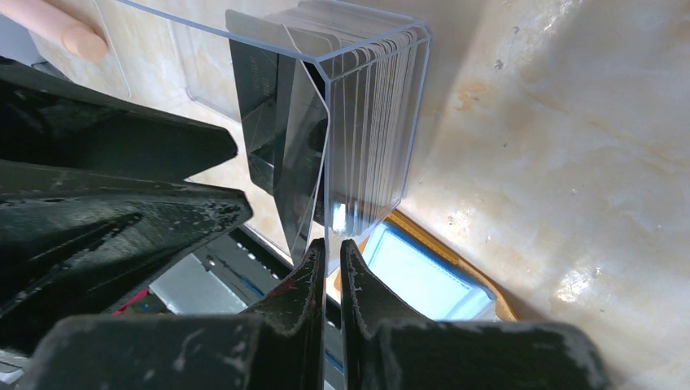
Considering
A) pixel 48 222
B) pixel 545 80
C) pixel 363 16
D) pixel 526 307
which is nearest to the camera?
pixel 48 222

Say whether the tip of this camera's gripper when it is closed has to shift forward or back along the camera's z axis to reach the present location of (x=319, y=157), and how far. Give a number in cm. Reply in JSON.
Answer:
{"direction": "back", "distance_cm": 3.1}

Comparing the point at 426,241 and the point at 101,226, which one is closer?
the point at 101,226

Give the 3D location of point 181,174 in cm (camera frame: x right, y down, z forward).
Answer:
(-7.1, -1.0, 15.0)

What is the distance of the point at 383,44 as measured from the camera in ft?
0.37

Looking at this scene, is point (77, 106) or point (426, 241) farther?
point (426, 241)

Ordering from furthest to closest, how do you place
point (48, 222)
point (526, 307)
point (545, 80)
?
point (526, 307) > point (545, 80) > point (48, 222)

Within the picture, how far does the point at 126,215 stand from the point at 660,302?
0.19m

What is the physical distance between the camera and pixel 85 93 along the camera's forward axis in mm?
127

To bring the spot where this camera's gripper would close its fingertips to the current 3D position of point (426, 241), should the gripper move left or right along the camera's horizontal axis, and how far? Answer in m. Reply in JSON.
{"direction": "right", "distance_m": 0.047}

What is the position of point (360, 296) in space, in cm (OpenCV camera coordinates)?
(0.4, 2.4, 8.6)

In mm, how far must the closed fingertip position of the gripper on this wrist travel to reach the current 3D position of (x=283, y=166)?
40

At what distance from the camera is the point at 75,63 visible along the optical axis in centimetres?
41.6

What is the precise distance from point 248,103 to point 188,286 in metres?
0.54

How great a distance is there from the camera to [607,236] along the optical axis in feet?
0.42

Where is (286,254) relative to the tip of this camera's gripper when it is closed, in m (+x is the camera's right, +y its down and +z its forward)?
(-0.048, 0.030, 0.162)

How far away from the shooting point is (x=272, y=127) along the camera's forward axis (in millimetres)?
145

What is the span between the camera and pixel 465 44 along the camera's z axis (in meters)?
0.13

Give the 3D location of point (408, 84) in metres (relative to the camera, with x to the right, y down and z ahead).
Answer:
(0.025, -0.044, 0.136)

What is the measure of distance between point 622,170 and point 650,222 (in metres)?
0.02

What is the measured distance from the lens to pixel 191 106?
0.926 ft

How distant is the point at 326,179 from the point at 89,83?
17.65 inches

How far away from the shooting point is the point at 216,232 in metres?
0.12

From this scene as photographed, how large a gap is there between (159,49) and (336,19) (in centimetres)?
20.1

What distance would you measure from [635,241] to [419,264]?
0.10m

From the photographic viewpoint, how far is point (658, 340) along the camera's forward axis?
136 millimetres
